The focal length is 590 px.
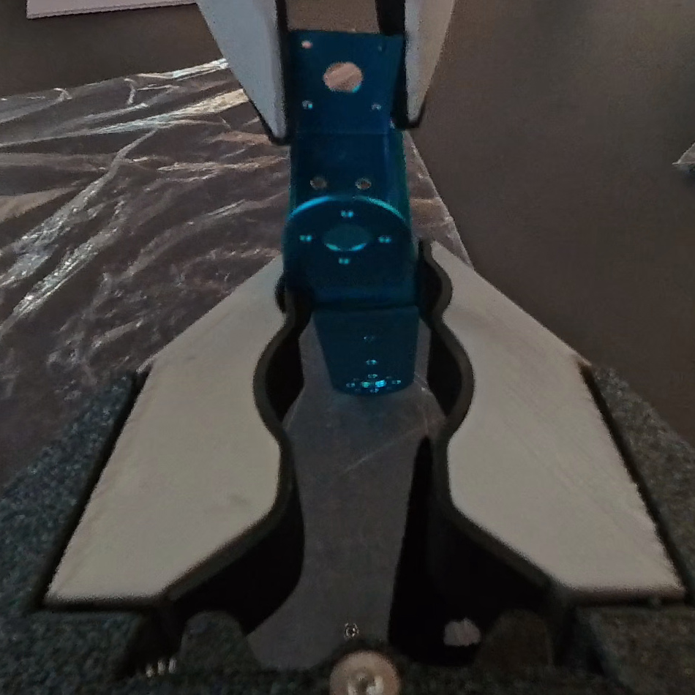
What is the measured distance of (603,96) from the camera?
0.246 m

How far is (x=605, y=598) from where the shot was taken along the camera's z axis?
63 millimetres

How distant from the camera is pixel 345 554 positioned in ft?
0.574

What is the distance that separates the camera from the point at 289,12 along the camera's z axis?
10.27 inches

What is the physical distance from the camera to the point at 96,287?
0.205 meters

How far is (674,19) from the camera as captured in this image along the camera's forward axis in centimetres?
26.6

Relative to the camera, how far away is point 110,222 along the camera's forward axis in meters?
0.216

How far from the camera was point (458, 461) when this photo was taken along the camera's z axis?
79 millimetres

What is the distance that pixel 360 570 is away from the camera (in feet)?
0.569
